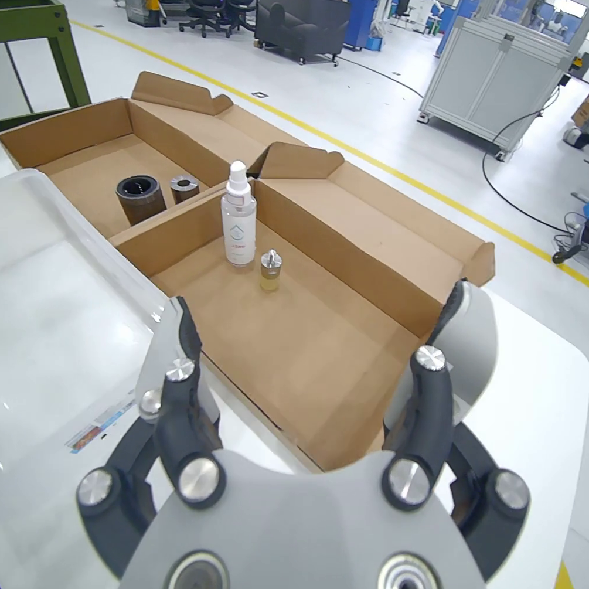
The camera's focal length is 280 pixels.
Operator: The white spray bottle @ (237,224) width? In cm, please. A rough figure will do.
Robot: It's about 4 cm across.
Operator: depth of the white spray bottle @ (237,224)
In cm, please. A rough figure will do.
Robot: Roughly 33 cm from the viewpoint.
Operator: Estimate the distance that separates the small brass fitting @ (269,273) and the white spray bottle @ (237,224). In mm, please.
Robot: Just about 69 mm.
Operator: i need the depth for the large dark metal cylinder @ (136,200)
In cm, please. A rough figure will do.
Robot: About 34 cm from the camera.
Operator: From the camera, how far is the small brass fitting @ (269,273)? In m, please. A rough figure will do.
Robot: 0.34 m from the camera.
